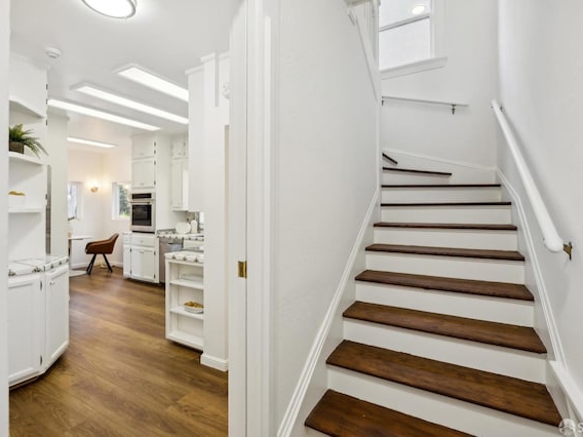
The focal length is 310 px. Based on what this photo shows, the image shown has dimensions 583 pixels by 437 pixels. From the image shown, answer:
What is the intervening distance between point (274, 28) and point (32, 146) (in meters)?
2.48

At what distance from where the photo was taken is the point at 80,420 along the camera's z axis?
6.48ft

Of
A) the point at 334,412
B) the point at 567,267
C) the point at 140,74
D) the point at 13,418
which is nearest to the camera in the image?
the point at 567,267

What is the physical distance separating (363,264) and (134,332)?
2616 mm

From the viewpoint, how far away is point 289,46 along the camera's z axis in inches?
52.8

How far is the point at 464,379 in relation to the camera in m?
1.41

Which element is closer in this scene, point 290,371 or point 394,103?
point 290,371

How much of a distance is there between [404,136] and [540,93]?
2153 mm

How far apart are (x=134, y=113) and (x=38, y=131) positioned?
1.87 meters

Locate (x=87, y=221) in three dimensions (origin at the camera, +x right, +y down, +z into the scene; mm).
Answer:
(-4859, 61, 7478)

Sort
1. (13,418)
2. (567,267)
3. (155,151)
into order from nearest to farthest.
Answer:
(567,267) < (13,418) < (155,151)

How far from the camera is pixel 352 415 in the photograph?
1.44 metres

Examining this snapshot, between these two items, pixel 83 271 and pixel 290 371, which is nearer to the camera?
pixel 290 371

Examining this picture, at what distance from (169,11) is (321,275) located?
216cm

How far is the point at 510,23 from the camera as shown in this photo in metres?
2.30

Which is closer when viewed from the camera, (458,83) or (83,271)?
(458,83)

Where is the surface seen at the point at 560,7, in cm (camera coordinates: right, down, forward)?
(113, -88, 126)

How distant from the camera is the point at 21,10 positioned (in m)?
2.21

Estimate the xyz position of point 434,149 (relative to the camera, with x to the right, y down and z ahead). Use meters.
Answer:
(1.67, -0.81, 3.54)

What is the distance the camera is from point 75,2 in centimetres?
214

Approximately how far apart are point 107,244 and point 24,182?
13.9 feet

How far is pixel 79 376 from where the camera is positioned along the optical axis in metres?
2.47

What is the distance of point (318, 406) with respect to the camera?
4.97 ft
